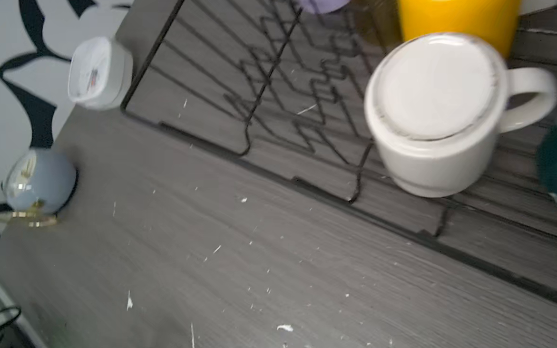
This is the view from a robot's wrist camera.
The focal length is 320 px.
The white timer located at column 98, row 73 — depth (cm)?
Roughly 51.9 cm
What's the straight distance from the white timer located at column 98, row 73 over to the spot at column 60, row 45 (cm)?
Roughly 17.3 cm
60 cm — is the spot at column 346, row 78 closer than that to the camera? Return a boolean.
True
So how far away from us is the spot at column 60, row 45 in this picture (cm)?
Roughly 62.8 cm
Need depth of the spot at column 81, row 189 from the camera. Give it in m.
Roughly 0.511 m
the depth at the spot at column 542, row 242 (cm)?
Roughly 21.3 cm
